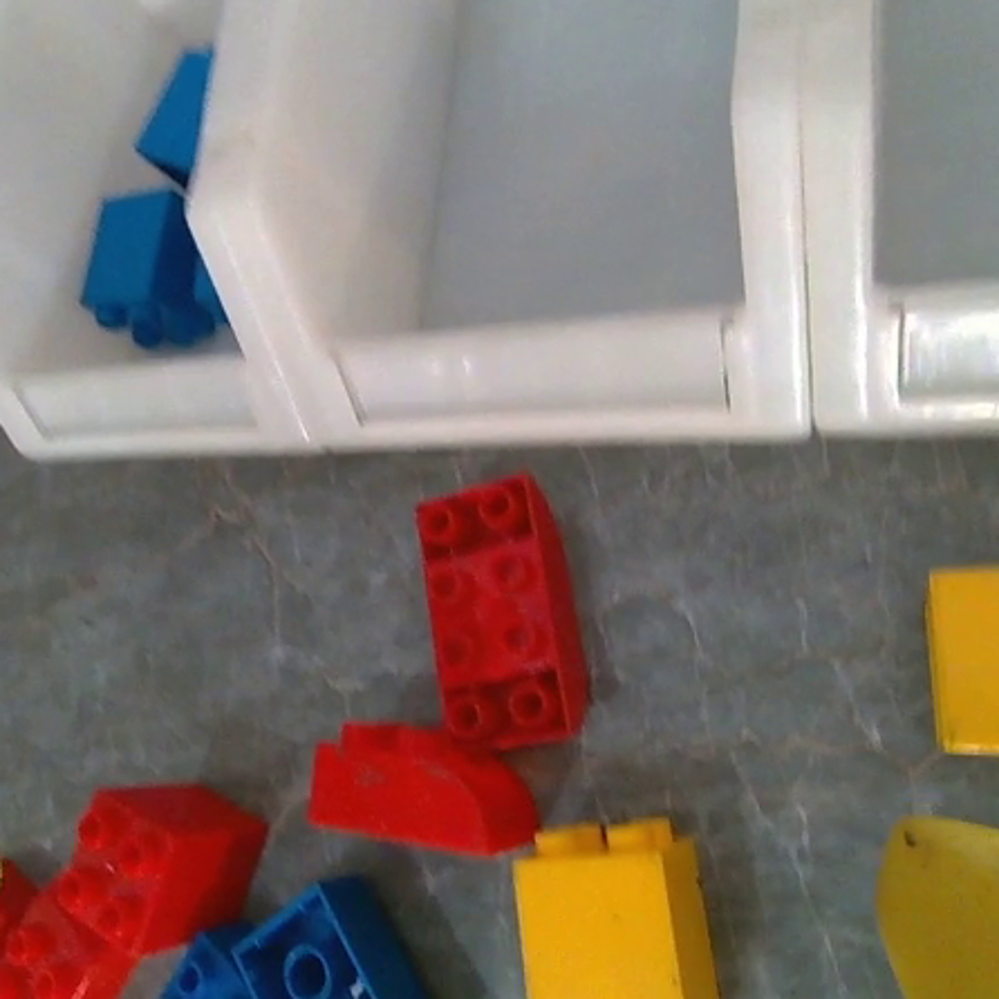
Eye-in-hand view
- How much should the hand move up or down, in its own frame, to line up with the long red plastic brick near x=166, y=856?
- Down 95 millimeters.
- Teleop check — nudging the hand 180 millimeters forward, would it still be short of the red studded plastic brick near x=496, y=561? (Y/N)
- N.
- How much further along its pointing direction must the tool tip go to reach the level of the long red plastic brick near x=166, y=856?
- 90 millimeters.
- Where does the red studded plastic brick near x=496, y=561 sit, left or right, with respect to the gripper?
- Right.
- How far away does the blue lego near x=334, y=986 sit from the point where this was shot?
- 207 millimeters.
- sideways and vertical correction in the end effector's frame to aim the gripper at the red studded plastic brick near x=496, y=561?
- Right 14 millimeters, down 26 millimeters.
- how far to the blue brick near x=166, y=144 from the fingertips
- 261 millimeters.
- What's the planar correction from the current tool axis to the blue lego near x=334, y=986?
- Left 25 millimeters, down 115 millimeters.
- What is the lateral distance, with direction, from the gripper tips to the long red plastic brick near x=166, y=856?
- Left 67 millimeters.
